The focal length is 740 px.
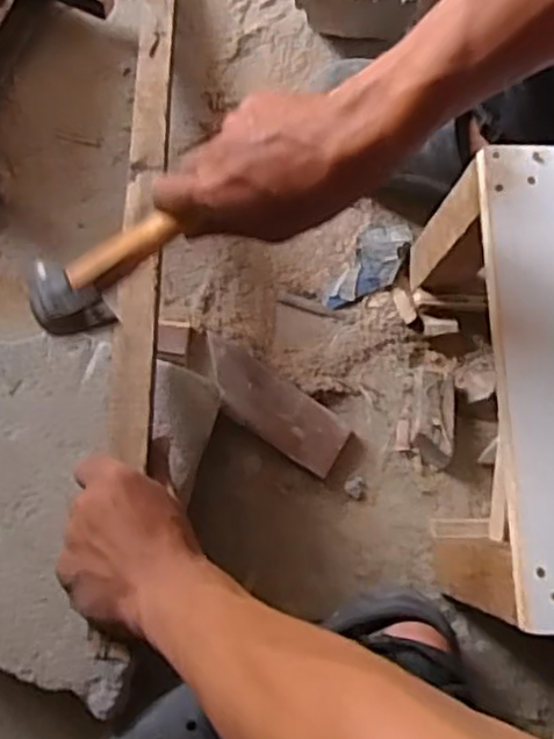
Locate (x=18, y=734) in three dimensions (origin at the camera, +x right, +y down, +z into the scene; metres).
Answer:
(-0.202, 0.280, 0.598)

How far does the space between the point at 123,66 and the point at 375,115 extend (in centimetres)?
43.2

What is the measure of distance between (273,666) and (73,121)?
0.572m

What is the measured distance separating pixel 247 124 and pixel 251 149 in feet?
0.062

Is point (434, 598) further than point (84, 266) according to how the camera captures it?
Yes

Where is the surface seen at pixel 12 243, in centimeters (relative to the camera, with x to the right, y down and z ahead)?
(-24.7, -11.8, 67.0)

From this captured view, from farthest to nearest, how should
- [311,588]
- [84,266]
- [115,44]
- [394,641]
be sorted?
[115,44], [311,588], [394,641], [84,266]

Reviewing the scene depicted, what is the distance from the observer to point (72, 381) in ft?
1.904

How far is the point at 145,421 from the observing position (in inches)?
20.60

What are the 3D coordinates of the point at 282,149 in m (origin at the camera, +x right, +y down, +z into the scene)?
(0.003, -0.121, 0.397)

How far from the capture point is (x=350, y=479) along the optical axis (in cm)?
65.0

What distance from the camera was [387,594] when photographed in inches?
23.31

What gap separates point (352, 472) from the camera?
0.653m

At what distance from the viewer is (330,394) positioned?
66.2 cm

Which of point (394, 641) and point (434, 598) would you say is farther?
point (434, 598)

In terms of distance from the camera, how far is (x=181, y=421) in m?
0.583

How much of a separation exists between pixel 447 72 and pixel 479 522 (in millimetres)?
399

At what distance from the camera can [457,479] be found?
25.91 inches

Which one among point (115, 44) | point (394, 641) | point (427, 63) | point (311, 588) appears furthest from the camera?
point (115, 44)

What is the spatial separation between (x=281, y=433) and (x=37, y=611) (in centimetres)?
23.2

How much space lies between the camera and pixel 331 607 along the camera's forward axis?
2.057 feet

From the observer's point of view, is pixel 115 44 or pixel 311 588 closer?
pixel 311 588

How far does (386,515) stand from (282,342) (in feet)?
0.561
